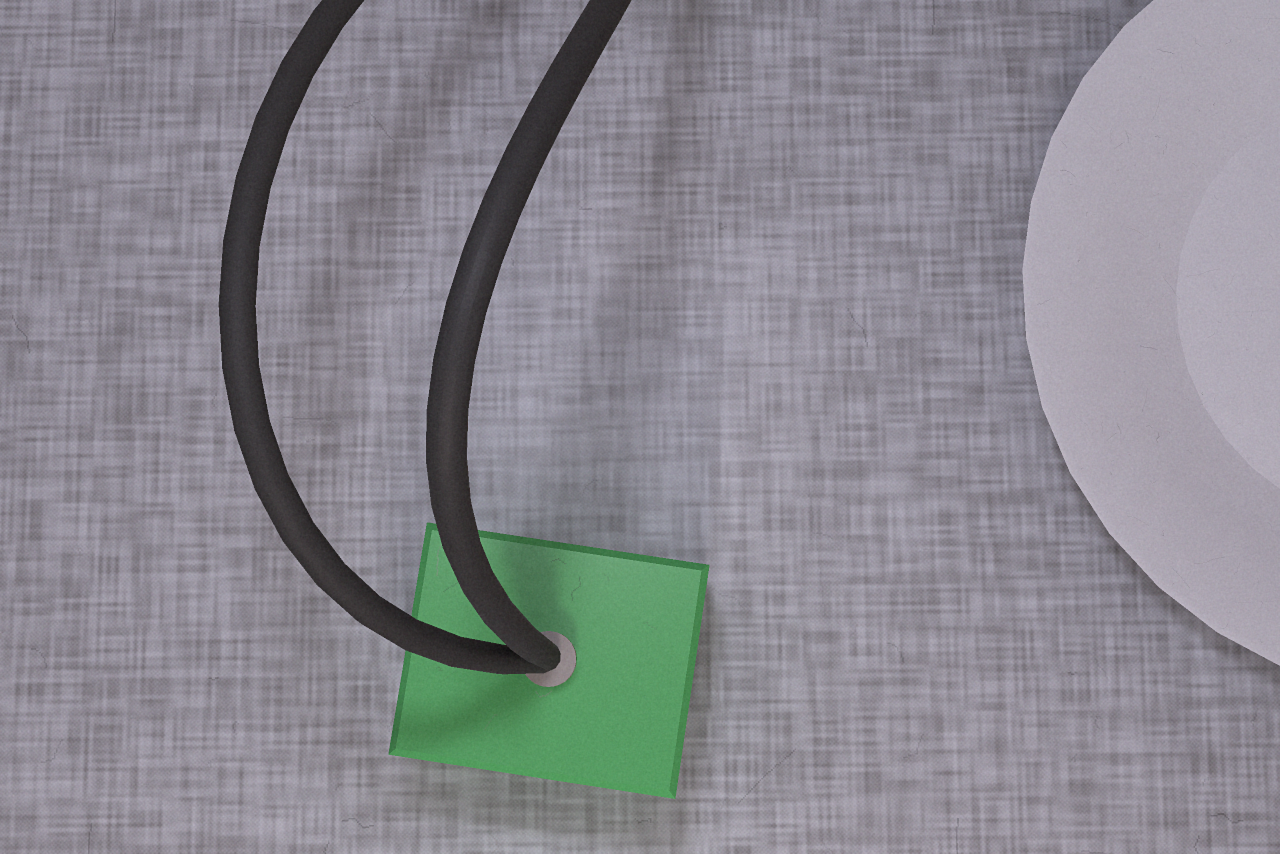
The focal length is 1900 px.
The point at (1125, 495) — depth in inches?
roughly 21.7 inches
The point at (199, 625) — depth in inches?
roughly 22.4 inches
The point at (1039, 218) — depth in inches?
roughly 22.0 inches
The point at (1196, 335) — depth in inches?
roughly 22.6 inches
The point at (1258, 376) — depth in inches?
roughly 22.5 inches
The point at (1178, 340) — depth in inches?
roughly 22.6 inches
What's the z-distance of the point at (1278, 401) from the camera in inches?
roughly 22.5 inches
